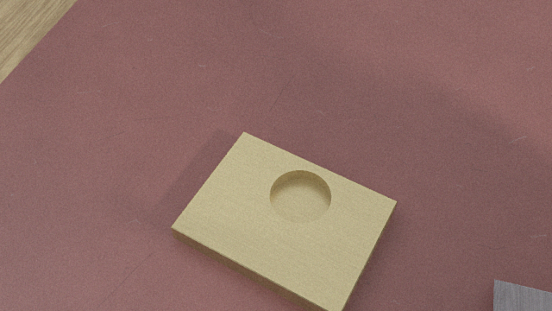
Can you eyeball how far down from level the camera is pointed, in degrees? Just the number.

54

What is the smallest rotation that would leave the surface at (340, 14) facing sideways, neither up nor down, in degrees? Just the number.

90

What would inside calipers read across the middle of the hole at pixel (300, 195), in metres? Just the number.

0.03

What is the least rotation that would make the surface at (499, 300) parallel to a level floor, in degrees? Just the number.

90

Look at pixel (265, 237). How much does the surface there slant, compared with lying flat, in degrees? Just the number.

0

